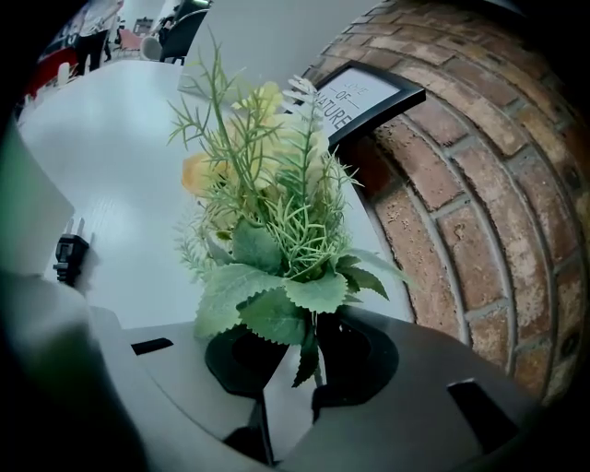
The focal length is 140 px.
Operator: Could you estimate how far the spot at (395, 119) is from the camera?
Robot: Around 0.145 metres.
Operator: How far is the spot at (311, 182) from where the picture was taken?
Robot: Around 0.089 metres.
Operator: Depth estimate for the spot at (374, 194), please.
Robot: Around 0.178 metres.
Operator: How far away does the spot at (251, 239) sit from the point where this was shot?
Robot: Around 0.092 metres.
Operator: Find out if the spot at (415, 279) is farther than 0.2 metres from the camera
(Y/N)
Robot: N.
